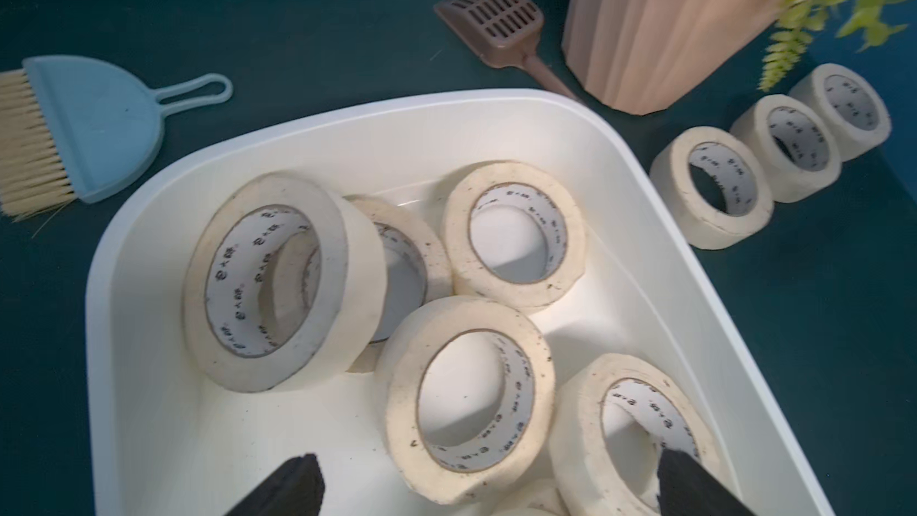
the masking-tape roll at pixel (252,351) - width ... 0.112 m.
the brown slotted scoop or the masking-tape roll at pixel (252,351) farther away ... The brown slotted scoop.
